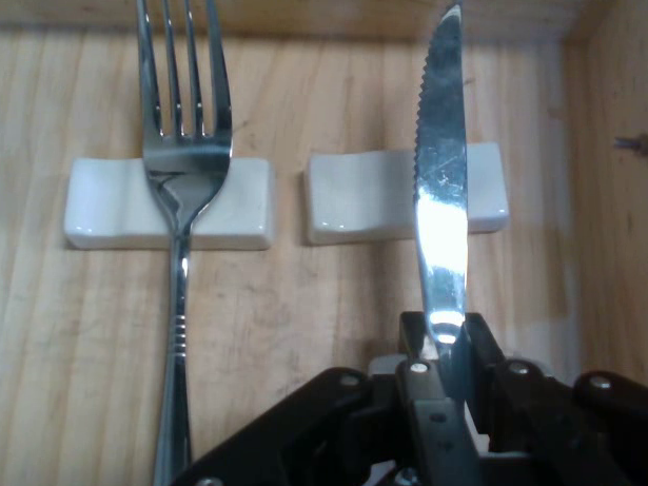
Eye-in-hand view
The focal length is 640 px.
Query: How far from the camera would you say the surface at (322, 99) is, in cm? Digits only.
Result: 26.9
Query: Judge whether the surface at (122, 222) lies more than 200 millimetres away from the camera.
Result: Yep
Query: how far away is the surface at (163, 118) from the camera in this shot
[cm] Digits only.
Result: 24.6
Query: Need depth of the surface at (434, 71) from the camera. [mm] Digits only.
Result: 187
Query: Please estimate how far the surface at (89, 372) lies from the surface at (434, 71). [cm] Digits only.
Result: 16.0
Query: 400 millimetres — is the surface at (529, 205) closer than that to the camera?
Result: Yep
